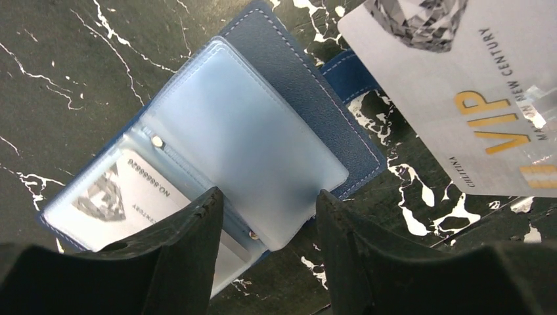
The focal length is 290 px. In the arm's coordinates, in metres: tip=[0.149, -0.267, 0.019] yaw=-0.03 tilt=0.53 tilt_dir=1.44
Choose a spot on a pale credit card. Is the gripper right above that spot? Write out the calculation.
Pale credit card: pixel (130, 198)
Going straight down, the gripper lands at: (268, 193)
Gap right in the image ≈ -0.070 m
Gap up in the image ≈ 0.000 m
Image right, in the arm's axes = (cos(yaw), sin(yaw)) = (cos(-0.03), sin(-0.03)) = (1.000, -0.030)
Image up, in the arm's axes = (-sin(yaw), cos(yaw)) = (0.030, 1.000)
Move = gap right * image right + gap up * image up = -0.070 * (1.000, -0.030) + 0.000 * (0.030, 1.000) = (-0.070, 0.002) m
Goal = tip + move = (0.149, -0.267) + (-0.070, 0.002) = (0.079, -0.265) m
Length of the move = sqrt((-0.070)^2 + 0.002^2) = 0.070 m
Lined up (within 0.02 m)? 0.070 >= 0.02, so no
